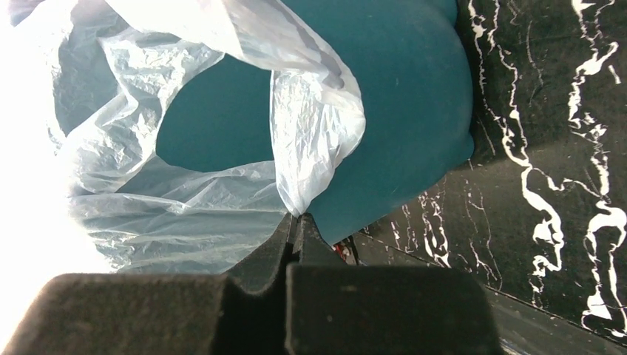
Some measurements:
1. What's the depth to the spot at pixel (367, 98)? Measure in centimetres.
About 19.5 centimetres.
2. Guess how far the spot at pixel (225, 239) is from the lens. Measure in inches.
It's 6.1 inches away.
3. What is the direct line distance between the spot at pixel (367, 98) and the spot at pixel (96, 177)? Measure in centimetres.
It's about 14.7 centimetres.
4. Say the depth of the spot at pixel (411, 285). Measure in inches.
Roughly 1.3 inches.
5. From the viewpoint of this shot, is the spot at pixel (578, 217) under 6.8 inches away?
No.
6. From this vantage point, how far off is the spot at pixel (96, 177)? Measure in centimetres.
The depth is 13.6 centimetres.
